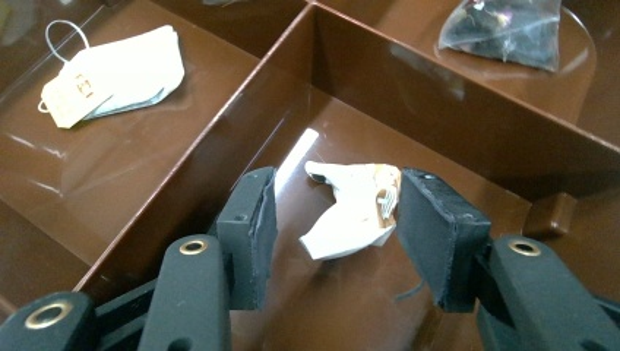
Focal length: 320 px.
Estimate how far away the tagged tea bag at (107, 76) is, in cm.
15.6
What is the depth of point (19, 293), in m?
0.071
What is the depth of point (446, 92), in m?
0.115
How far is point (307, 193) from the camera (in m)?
0.140
